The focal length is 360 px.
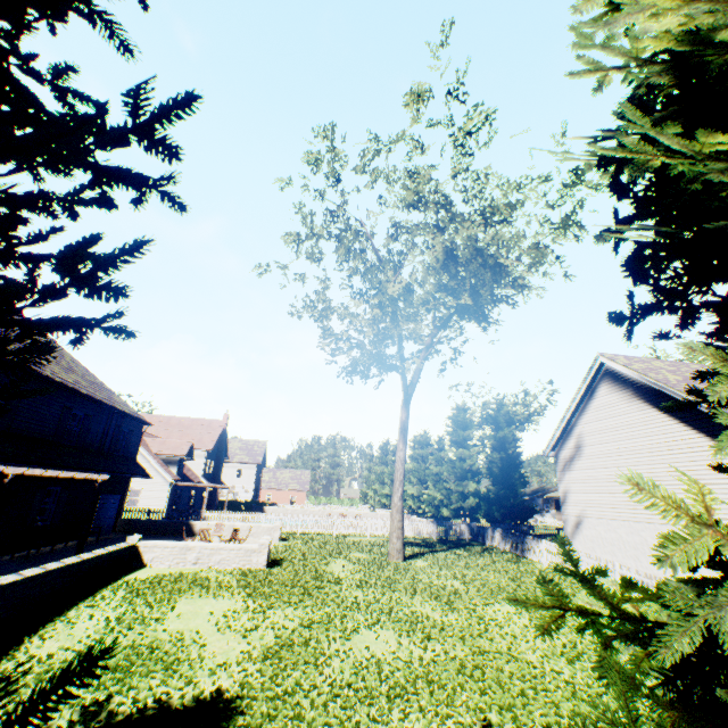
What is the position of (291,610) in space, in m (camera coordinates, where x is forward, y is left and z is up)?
(10.25, 2.03, -6.93)

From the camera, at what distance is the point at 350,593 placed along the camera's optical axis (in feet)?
39.4

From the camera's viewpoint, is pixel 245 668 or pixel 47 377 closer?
pixel 245 668

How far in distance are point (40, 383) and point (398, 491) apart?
16.9 m

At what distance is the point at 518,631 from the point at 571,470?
1287 centimetres

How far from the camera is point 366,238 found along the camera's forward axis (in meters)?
20.7

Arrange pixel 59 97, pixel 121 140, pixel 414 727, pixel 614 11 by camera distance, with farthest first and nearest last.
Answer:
pixel 414 727 → pixel 614 11 → pixel 59 97 → pixel 121 140

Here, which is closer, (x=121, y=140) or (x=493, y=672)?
(x=121, y=140)

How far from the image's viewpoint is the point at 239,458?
59656 mm

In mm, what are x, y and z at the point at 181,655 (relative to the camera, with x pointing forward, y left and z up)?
(7703, 3864, -6175)

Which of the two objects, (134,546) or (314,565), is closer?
(134,546)

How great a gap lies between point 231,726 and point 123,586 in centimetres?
780

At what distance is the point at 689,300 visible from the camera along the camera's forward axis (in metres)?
2.24

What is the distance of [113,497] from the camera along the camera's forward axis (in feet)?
69.9

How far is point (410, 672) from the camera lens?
752 cm

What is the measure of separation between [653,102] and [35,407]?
2033cm

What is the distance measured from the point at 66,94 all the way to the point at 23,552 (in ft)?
68.2

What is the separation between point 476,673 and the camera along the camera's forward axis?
7.60m

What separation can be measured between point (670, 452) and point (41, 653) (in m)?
20.5

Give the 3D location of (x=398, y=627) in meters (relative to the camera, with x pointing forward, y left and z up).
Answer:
(9.58, -0.91, -6.93)

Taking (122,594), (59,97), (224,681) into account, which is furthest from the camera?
(122,594)

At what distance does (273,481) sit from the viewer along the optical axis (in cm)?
7888

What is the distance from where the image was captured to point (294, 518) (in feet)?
90.4
